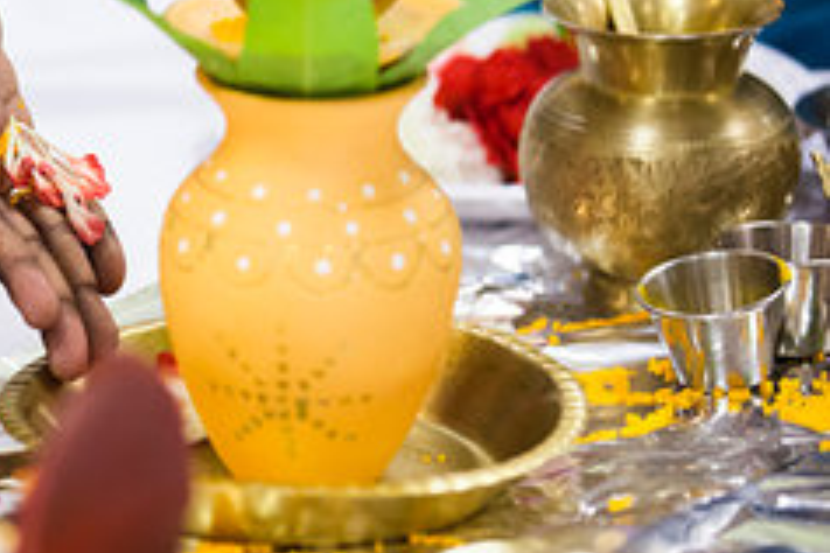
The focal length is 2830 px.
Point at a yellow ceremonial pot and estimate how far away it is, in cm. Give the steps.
Position in the image: (309, 285)
Endpoints: (309, 99), (309, 481)
Size in pixels = 481 - 99 = 382 px
Actual size ≈ 12.2 cm
Distance from the camera = focal length · actual size / size in pixels = 2830 · 12.2 / 382 = 90.4 cm
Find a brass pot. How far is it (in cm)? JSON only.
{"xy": [656, 124], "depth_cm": 109.5}
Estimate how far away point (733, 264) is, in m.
1.05
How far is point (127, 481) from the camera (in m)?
0.72
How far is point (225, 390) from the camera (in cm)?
92.3
